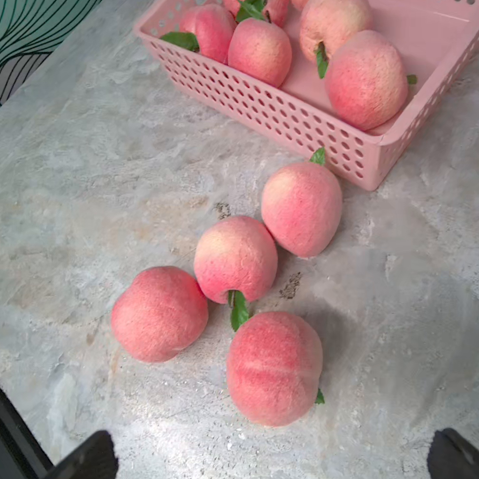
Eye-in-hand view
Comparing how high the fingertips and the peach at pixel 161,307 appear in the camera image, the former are lower.
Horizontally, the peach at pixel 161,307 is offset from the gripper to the left.
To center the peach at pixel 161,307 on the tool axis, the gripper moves 8.4 centimetres left and 5.6 centimetres down.
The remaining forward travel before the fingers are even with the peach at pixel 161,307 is 15.3 centimetres.
